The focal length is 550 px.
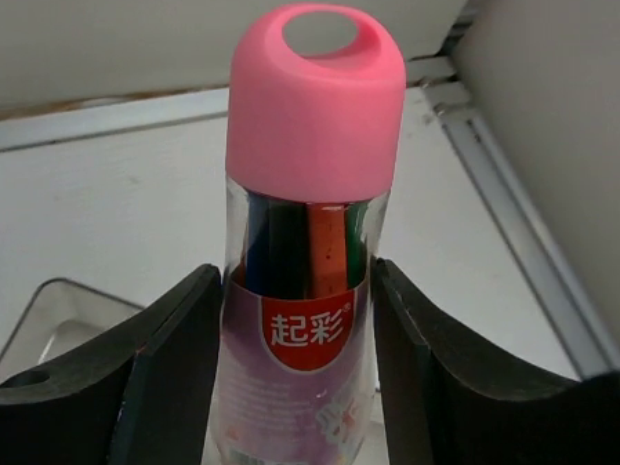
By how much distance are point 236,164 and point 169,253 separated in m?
0.226

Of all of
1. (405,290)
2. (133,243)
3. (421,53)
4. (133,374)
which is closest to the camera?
(133,374)

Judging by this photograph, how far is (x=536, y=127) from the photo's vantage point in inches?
17.53

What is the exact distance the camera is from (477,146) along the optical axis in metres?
0.455

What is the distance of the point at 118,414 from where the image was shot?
73mm

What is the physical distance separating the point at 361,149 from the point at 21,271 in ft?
0.861

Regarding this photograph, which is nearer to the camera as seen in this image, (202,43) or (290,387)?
(290,387)

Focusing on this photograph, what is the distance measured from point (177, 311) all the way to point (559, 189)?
407mm

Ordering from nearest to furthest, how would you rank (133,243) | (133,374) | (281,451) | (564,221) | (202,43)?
1. (133,374)
2. (281,451)
3. (133,243)
4. (202,43)
5. (564,221)

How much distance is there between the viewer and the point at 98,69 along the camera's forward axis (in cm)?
36.5

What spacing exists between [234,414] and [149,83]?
1.015ft

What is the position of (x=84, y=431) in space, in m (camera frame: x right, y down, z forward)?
(-0.025, 0.022, 0.063)

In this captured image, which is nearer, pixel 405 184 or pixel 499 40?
pixel 405 184

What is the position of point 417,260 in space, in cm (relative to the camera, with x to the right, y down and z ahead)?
(7.5, 1.9, 38.2)

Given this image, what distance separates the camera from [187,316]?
108 millimetres

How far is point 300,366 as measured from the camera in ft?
0.439

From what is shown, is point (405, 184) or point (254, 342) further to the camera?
point (405, 184)

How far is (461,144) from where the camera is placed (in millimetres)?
451

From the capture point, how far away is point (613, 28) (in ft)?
1.183

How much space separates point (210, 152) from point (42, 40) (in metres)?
0.124

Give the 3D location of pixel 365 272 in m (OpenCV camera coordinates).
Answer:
(0.014, 0.010, 0.135)

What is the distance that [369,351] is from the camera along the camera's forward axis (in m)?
0.154
